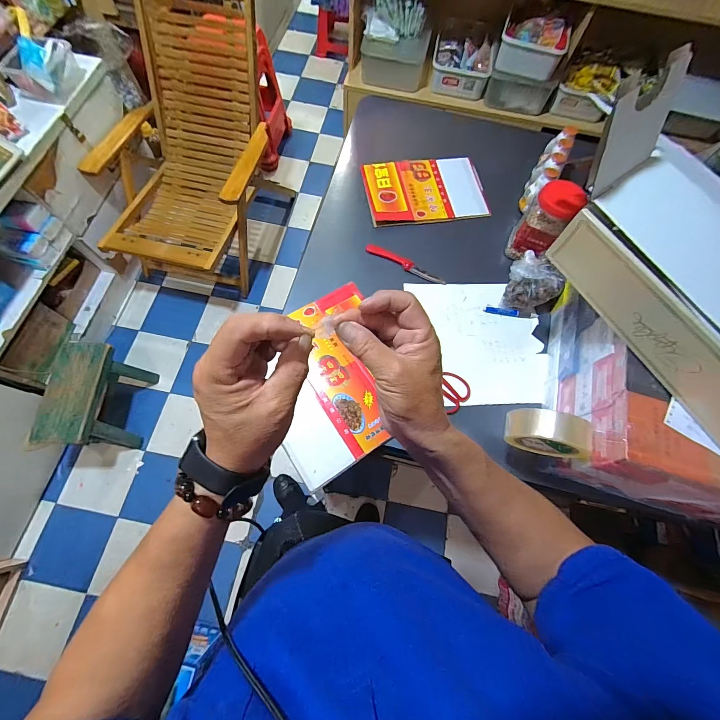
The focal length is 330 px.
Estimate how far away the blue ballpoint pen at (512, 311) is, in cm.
76.7
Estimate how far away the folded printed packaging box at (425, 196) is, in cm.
88.5
